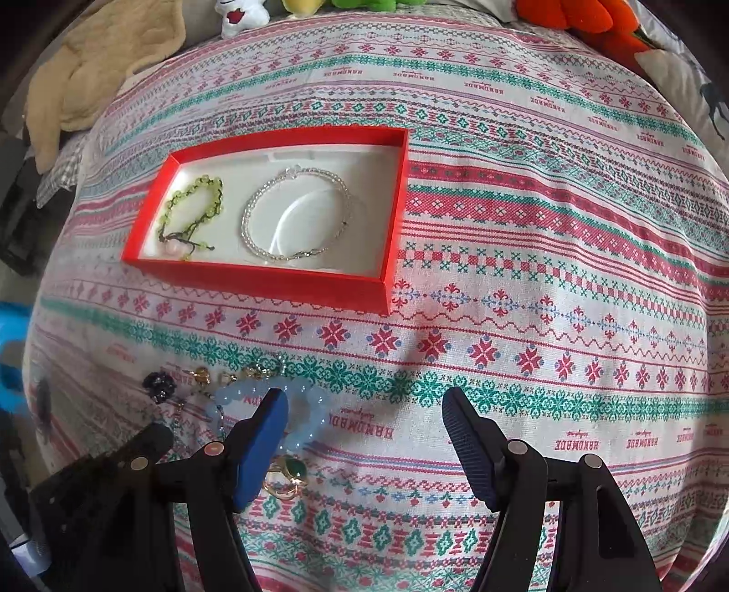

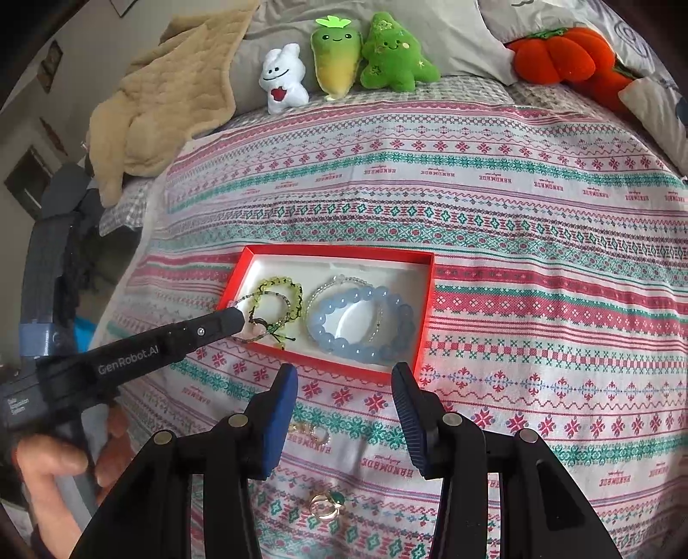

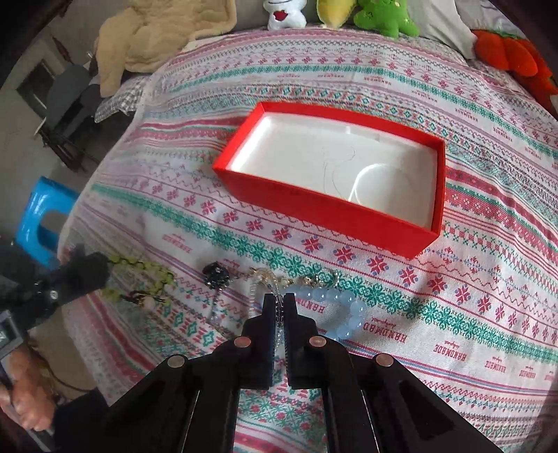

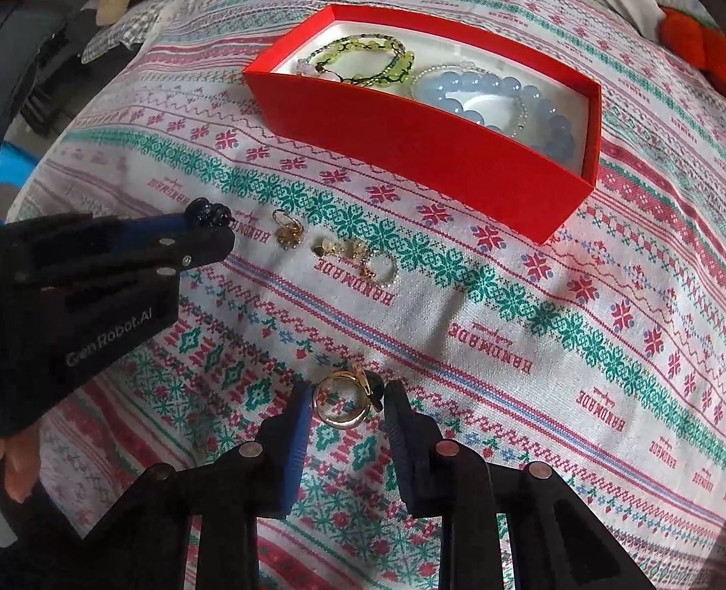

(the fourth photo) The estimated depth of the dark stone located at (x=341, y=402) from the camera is 4.9 inches.
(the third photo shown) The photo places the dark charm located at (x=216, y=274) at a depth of 7.2 inches.
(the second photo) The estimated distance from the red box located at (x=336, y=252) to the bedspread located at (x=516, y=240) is 6.9 inches.
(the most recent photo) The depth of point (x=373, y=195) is 6.0 inches.
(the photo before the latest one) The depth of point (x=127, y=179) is 10.1 inches.
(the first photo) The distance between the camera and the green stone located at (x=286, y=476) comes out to 5.5 inches.
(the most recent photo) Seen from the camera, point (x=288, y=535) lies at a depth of 4.1 inches.
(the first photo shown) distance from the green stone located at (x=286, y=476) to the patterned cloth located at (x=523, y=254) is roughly 7.6 inches
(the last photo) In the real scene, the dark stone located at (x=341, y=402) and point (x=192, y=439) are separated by 2.9 inches, point to point.
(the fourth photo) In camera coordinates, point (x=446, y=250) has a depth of 5.5 inches.
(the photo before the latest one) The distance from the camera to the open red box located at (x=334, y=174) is 6.3 inches.
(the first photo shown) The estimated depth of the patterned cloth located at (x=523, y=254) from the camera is 5.9 inches.
